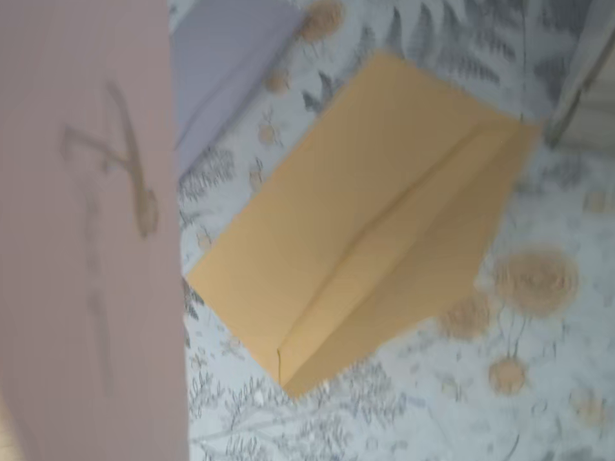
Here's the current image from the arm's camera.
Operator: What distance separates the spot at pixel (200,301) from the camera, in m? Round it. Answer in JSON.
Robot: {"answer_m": 0.33}
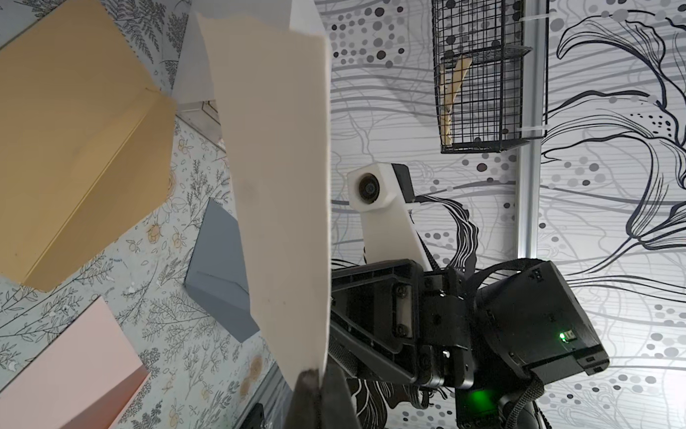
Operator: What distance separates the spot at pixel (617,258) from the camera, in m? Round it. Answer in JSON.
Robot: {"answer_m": 0.59}
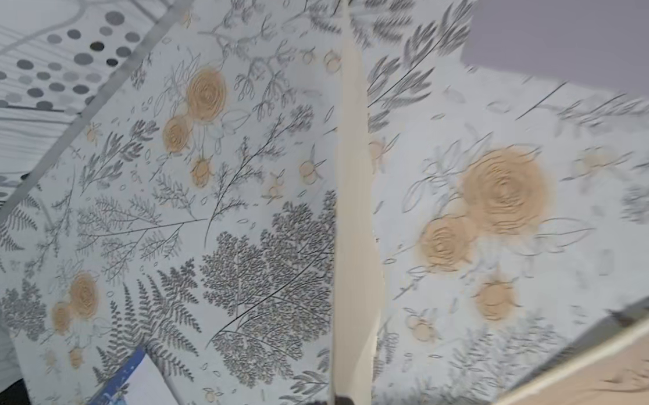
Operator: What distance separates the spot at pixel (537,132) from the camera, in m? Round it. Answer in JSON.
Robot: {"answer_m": 0.21}
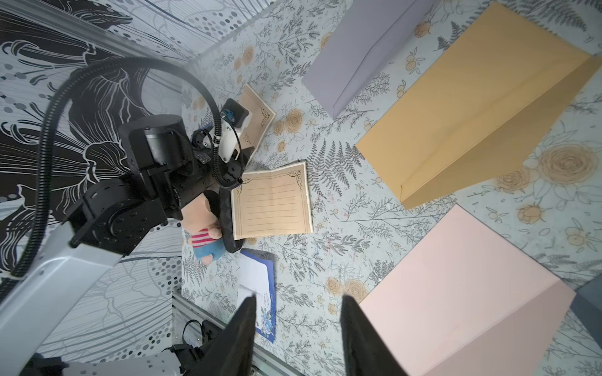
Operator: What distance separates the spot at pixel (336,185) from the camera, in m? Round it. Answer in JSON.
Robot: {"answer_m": 0.37}
